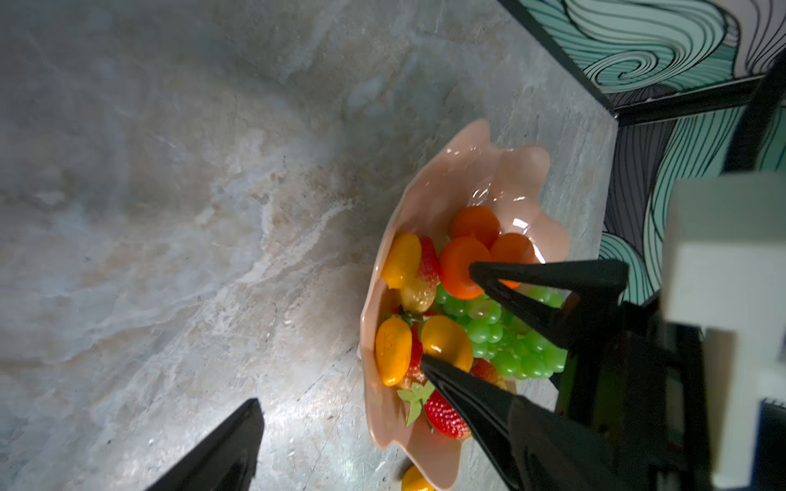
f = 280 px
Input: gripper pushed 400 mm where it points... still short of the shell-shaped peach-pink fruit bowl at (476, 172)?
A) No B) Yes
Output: A
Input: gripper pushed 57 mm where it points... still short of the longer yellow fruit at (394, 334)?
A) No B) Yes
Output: B
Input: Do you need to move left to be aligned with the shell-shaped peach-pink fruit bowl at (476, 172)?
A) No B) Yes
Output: A
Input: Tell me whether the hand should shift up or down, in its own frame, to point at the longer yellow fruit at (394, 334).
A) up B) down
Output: B
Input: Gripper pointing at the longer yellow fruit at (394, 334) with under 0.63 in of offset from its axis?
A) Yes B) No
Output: B
